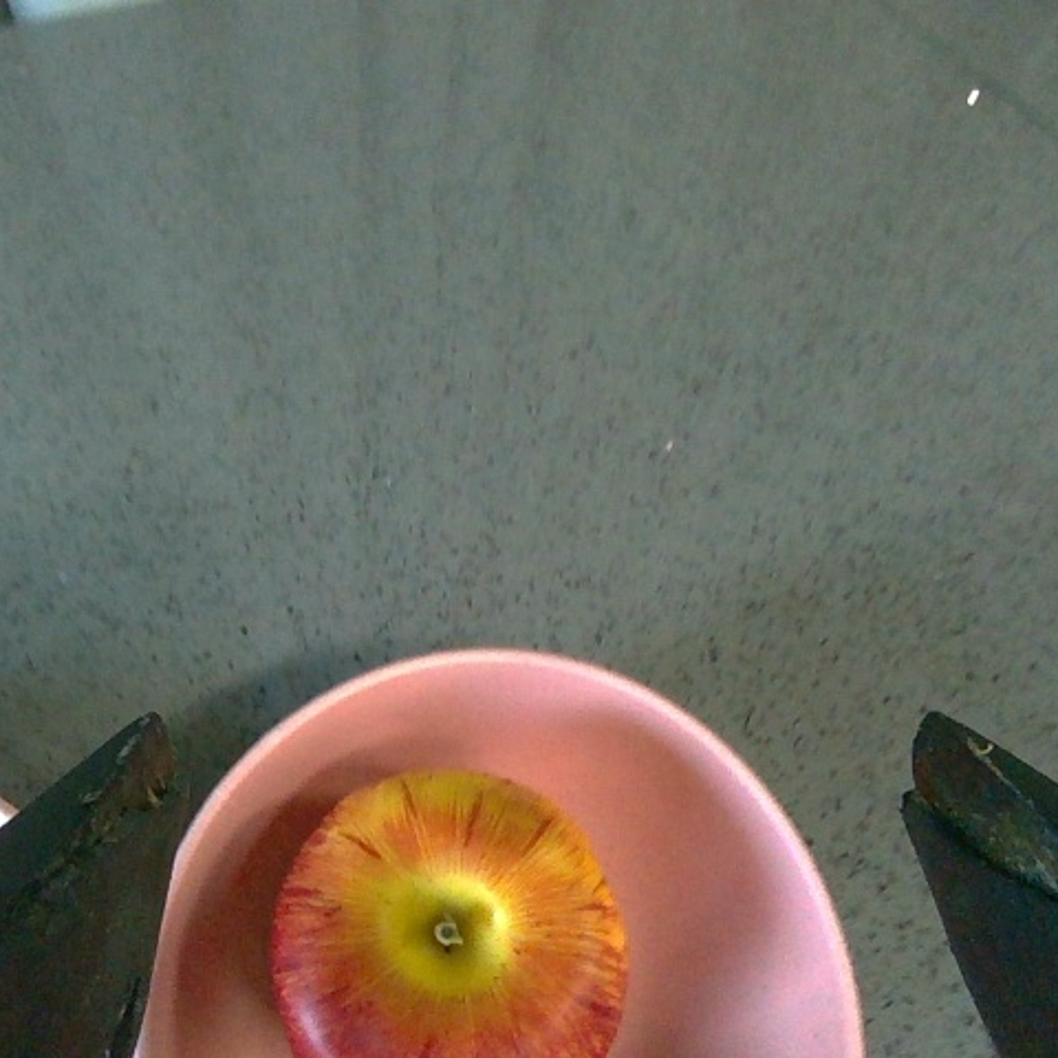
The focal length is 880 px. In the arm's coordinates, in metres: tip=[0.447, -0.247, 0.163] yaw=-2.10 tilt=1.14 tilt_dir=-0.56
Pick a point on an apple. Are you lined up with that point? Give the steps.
Apple: pixel (446, 915)
Going straight down, the gripper lands at: (461, 888)
Offset right in the picture: about -0.003 m
Offset up in the picture: about -0.005 m
Picture right, in the arm's axes = (cos(yaw), sin(yaw)) = (cos(-2.10), sin(-2.10)) = (-0.505, -0.863)
Picture up, in the arm's axes = (-sin(yaw), cos(yaw)) = (0.863, -0.505)
Move = offset right * picture right + offset up * picture up = -0.003 * (-0.505, -0.863) + (-0.005) * (0.863, -0.505) = (-0.003, 0.005) m
Goal = tip + move = (0.447, -0.247) + (-0.003, 0.005) = (0.444, -0.242) m
Distance to move = sqrt((-0.003)^2 + 0.005^2) = 0.006 m
Lined up (within 0.02 m)? 0.006 < 0.02, so yes
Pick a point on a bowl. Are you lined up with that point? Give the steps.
Bowl: pixel (741, 968)
Going straight down, the gripper lands at: (461, 888)
Offset right in the picture: about 0.060 m
Offset up in the picture: about -0.009 m
Picture right, in the arm's axes = (cos(yaw), sin(yaw)) = (cos(-2.10), sin(-2.10)) = (-0.505, -0.863)
Picture up, in the arm's axes = (-sin(yaw), cos(yaw)) = (0.863, -0.505)
Move = offset right * picture right + offset up * picture up = 0.060 * (-0.505, -0.863) + (-0.009) * (0.863, -0.505) = (-0.038, -0.047) m
Goal = tip + move = (0.447, -0.247) + (-0.038, -0.047) = (0.409, -0.294) m
Distance to move = sqrt((-0.038)^2 + (-0.047)^2) = 0.060 m
Lined up (within 0.02 m)? 0.060 >= 0.02, so no
